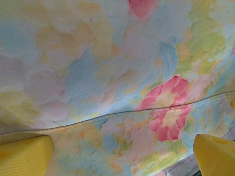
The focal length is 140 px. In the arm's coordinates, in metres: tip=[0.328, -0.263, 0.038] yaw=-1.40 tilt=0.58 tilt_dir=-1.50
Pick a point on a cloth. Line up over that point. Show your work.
Cloth: pixel (110, 73)
Spot straight below the gripper: (108, 125)
Offset right in the picture ≈ 0.002 m
Offset up in the picture ≈ 0.042 m
Picture right, in the arm's axes = (cos(yaw), sin(yaw)) = (cos(-1.40), sin(-1.40)) = (0.170, -0.985)
Picture up, in the arm's axes = (-sin(yaw), cos(yaw)) = (0.985, 0.170)
Move = offset right * picture right + offset up * picture up = 0.002 * (0.170, -0.985) + 0.042 * (0.985, 0.170) = (0.042, 0.005) m
Target = tip + move = (0.328, -0.263) + (0.042, 0.005) = (0.370, -0.258) m
Distance to move = sqrt(0.042^2 + 0.005^2) = 0.042 m
Lined up before the move (within 0.02 m)? 0.042 >= 0.02, so no
